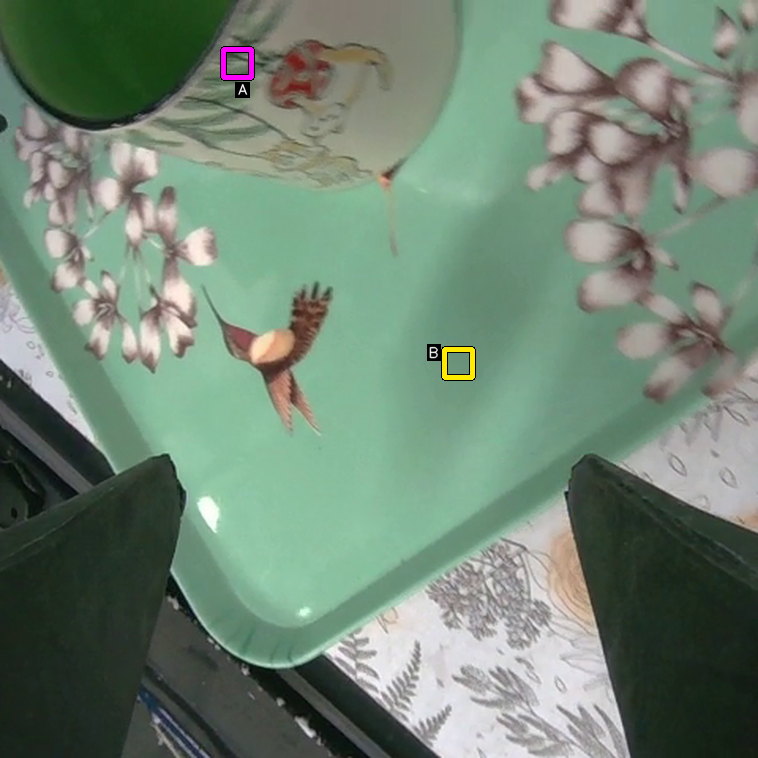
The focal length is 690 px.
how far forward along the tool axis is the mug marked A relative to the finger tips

Around 8cm to go.

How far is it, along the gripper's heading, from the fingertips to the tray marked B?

Close to 9cm.

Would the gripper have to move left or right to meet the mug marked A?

Left!

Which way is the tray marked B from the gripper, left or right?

The tray marked B? right.

